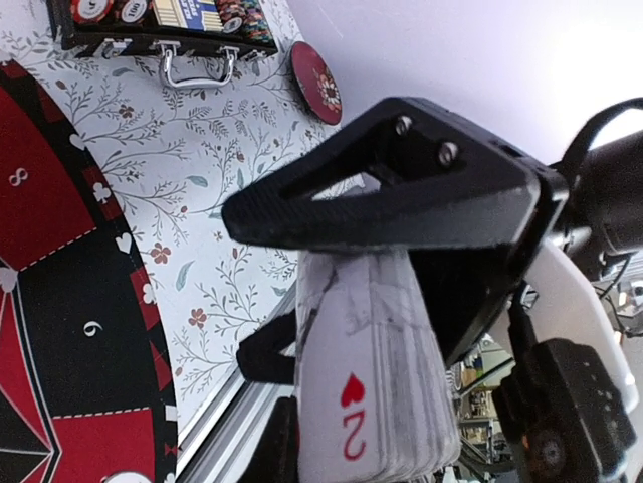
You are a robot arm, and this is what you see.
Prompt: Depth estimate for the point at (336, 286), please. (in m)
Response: About 0.086 m.

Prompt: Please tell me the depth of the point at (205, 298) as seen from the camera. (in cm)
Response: About 28.4 cm.

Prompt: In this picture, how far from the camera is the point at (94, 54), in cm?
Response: Close to 20.6 cm.

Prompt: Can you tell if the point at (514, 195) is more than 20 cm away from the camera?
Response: no

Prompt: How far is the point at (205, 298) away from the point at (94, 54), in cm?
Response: approx 22.7 cm

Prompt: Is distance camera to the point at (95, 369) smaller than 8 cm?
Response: no

